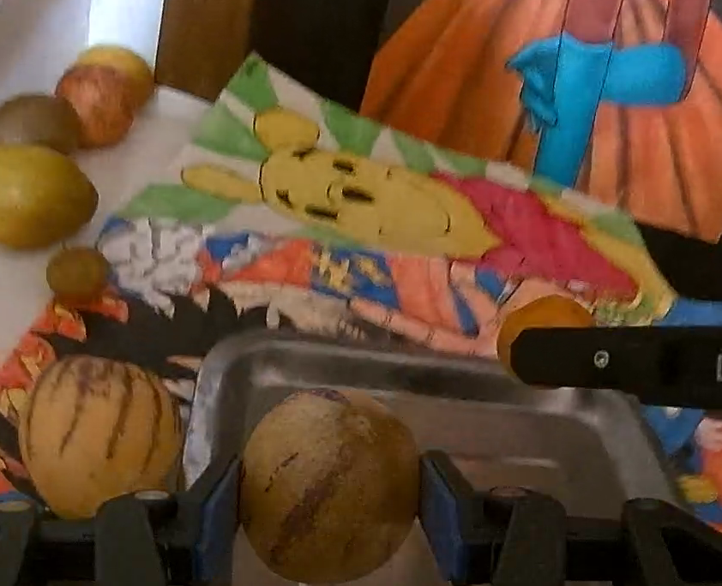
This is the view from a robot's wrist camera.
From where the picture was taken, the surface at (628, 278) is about 45.1 cm away.
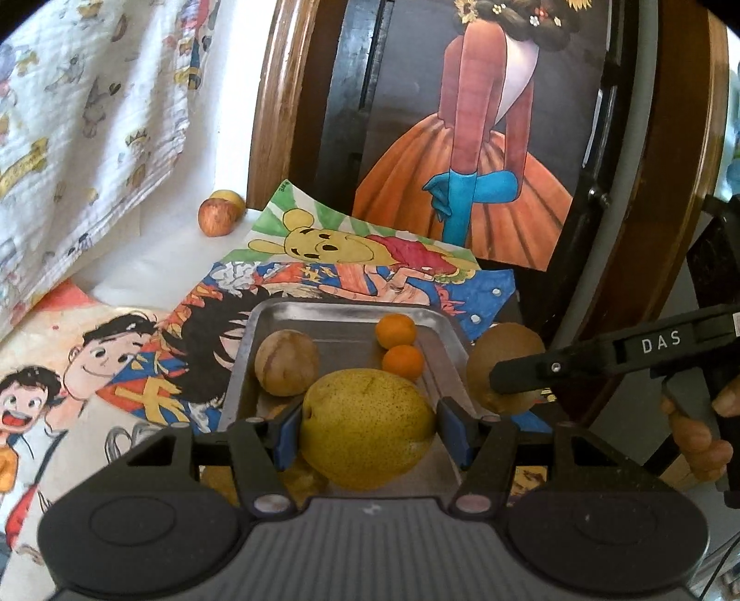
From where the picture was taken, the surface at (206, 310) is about 31.8 cm away.
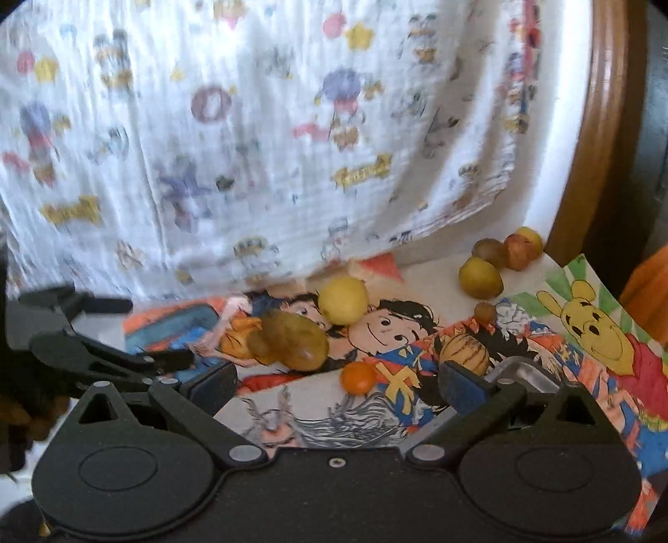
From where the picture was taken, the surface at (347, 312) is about 34.0 cm away.
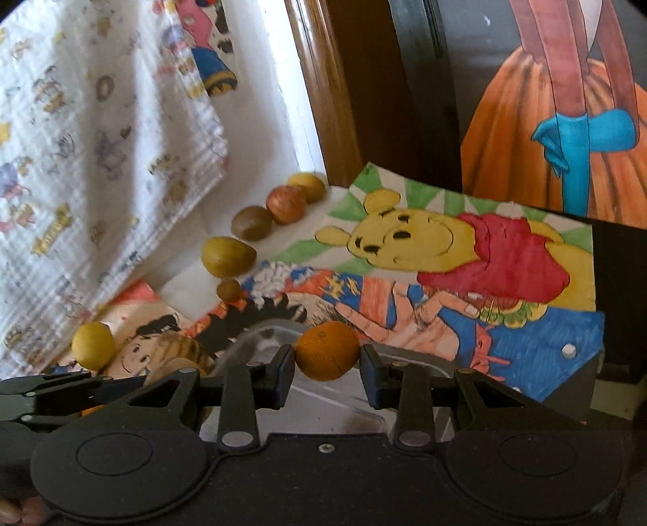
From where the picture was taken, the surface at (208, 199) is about 43.7 cm away.
